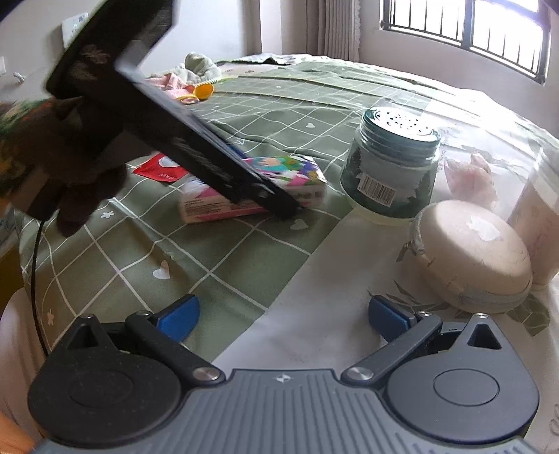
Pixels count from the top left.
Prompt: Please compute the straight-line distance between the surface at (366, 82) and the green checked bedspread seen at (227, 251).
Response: 28.0 in

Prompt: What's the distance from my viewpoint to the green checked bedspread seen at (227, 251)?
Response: 7.1 in

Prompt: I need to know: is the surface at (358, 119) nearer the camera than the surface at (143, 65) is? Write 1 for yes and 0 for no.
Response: 1

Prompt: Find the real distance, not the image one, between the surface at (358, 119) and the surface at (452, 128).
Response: 8.3 in

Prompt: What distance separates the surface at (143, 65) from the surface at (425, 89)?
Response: 51.7 in

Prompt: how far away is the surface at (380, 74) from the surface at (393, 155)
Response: 32.5 in

